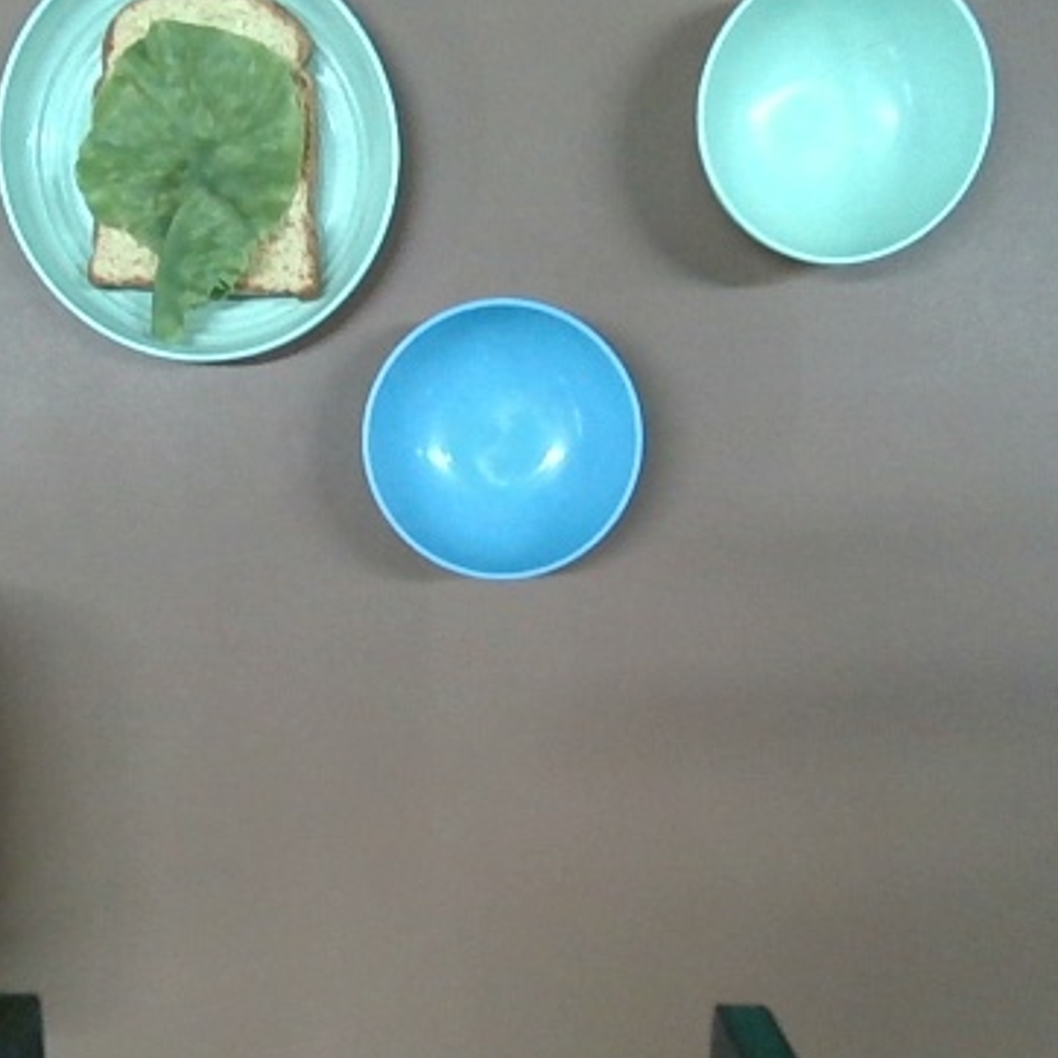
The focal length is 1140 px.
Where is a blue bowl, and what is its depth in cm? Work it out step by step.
Position in the image: (504, 419)
Opposite edges: (363, 438), (641, 438)
Size in pixels = 641 - 363 = 278 px
Real size ≈ 13.6 cm
Depth = focal length * real size / size in pixels = 1140 * 13.6 / 278 = 55.8 cm
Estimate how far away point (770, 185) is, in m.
0.558
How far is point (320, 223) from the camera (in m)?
0.577
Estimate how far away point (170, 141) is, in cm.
54.5
